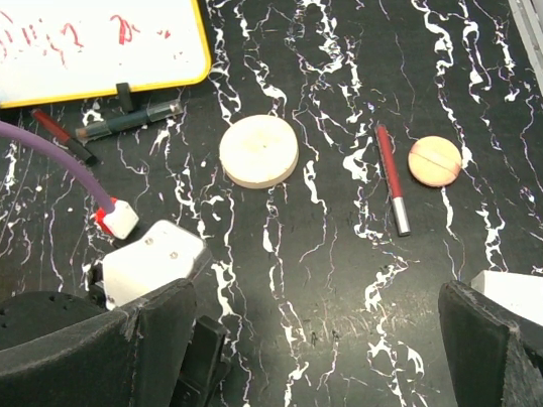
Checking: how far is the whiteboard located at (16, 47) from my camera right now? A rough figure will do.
0.47 metres
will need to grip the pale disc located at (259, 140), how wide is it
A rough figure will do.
0.09 metres
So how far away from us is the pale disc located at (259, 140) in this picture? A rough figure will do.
0.49 metres
